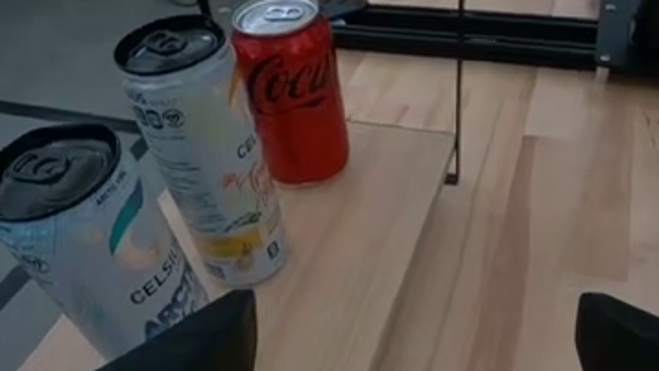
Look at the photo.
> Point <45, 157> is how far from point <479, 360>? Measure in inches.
10.5 in
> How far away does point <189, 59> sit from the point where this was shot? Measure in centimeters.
28.4 cm
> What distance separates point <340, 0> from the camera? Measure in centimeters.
73.2 cm
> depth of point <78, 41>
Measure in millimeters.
2843 mm
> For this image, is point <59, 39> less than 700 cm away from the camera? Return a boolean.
true
